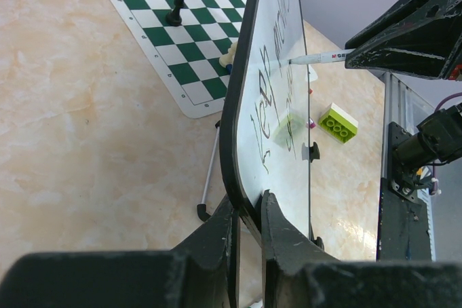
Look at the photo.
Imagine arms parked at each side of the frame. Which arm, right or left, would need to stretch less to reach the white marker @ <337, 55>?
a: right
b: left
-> a
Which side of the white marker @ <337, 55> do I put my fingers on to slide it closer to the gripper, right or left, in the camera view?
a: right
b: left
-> a
